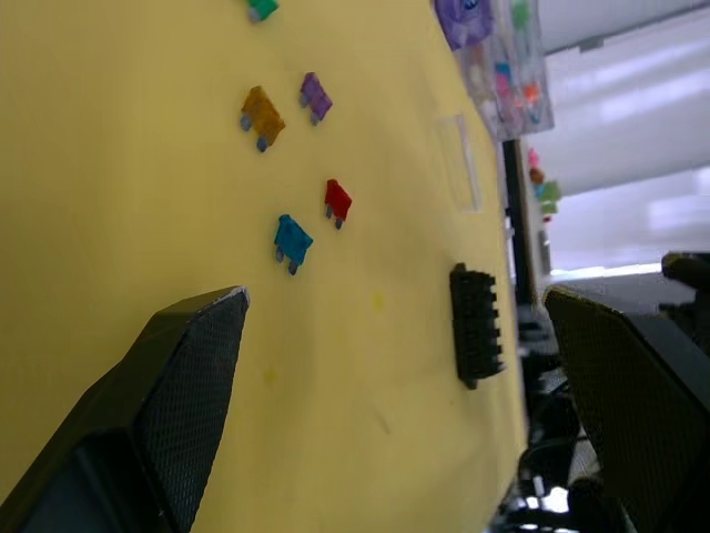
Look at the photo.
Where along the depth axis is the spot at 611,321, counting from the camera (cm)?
7.4cm
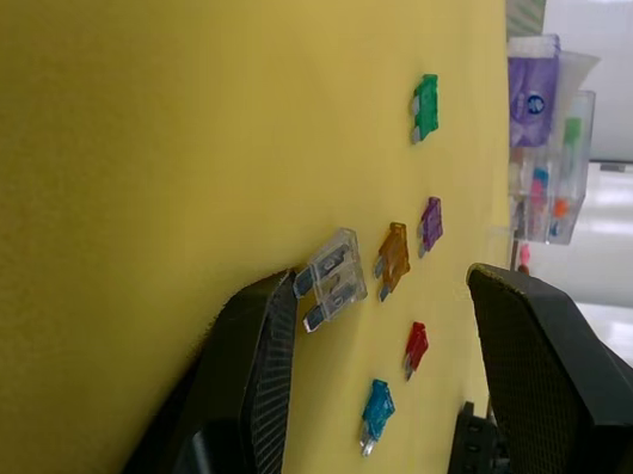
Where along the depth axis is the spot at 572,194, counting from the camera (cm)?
65.7cm
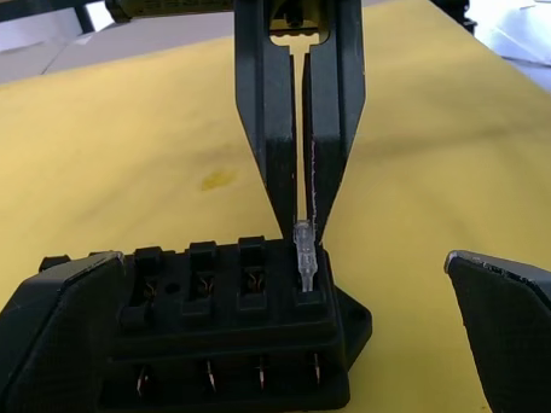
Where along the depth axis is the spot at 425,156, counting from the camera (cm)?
21.1cm
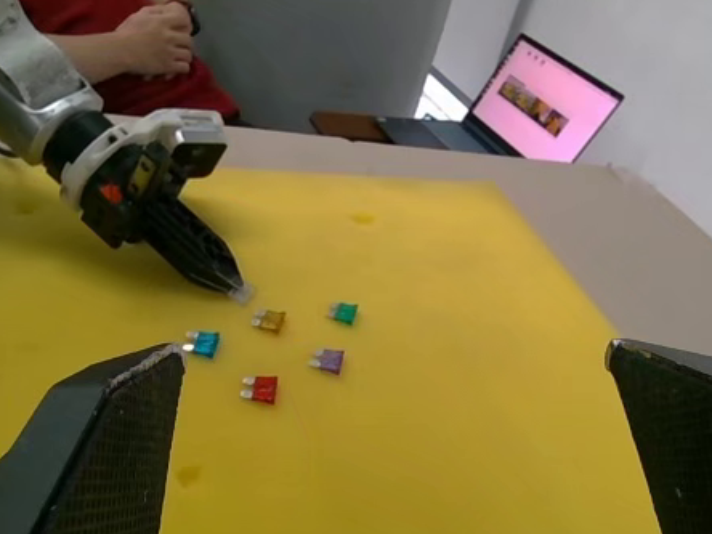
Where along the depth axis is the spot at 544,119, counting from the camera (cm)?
133.3cm
